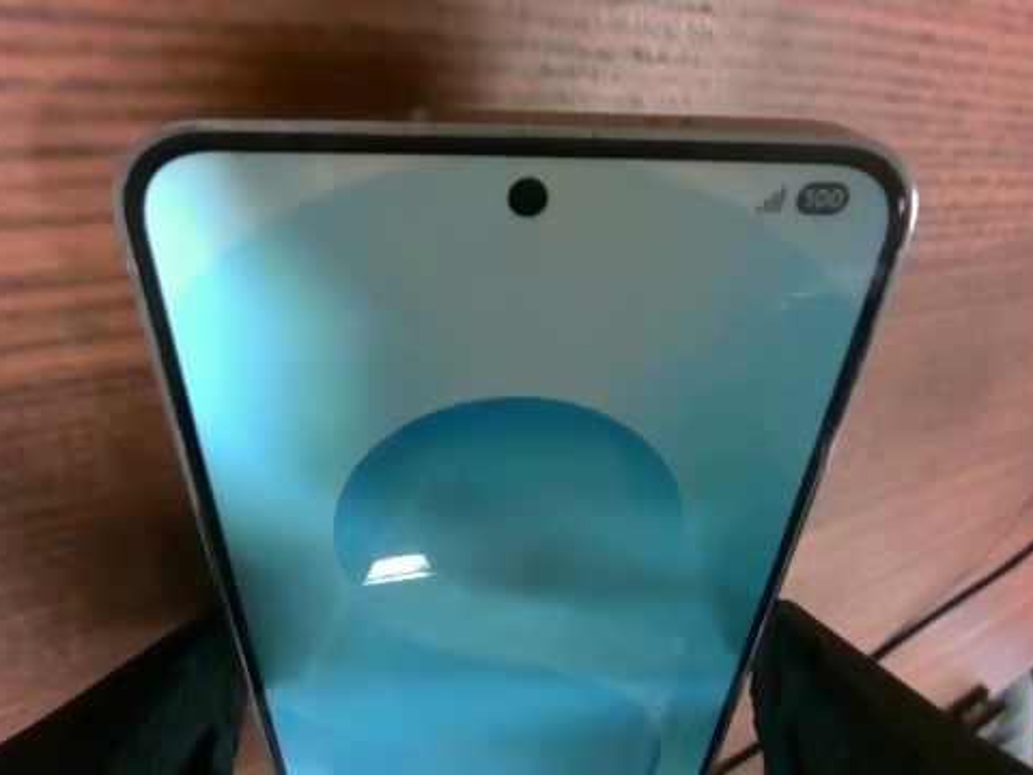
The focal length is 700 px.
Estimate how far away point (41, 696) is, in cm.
8.8
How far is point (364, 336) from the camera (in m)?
0.064
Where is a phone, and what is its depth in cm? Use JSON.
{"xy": [508, 330], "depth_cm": 6.5}
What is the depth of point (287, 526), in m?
0.075
